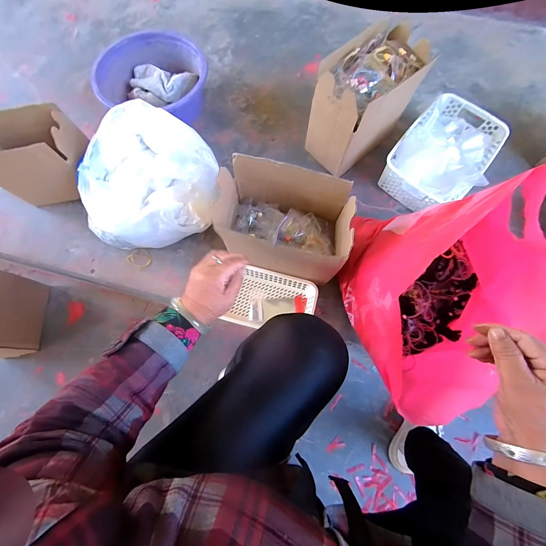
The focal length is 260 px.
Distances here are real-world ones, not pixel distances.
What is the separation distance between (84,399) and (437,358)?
530mm

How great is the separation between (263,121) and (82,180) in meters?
0.495

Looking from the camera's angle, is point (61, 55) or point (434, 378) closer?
point (434, 378)

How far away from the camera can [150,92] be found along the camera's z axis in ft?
2.361

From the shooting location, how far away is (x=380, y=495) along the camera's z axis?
0.664 m

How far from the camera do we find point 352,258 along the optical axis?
586 mm

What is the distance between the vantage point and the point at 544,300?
0.352 metres

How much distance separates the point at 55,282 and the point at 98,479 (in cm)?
87.6

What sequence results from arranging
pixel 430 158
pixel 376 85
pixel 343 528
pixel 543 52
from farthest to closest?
pixel 543 52 > pixel 430 158 > pixel 376 85 > pixel 343 528

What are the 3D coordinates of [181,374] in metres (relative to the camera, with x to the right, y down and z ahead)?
(-0.262, 0.291, 0.753)

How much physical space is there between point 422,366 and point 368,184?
1.548 ft

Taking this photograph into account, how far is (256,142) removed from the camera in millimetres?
740

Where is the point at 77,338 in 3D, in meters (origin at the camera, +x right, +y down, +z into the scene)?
(-0.588, 0.198, 0.790)

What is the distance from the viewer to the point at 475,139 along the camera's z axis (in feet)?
2.187

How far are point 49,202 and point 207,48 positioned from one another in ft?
2.193

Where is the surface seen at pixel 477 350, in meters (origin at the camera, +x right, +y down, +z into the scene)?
(0.235, 0.090, 0.303)

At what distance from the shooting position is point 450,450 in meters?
0.562

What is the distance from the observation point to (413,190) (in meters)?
0.627

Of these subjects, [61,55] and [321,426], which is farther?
[61,55]

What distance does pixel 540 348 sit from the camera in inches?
10.10

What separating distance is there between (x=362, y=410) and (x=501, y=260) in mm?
502

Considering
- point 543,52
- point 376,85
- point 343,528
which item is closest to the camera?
point 343,528

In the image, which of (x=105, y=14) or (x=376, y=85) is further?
(x=105, y=14)
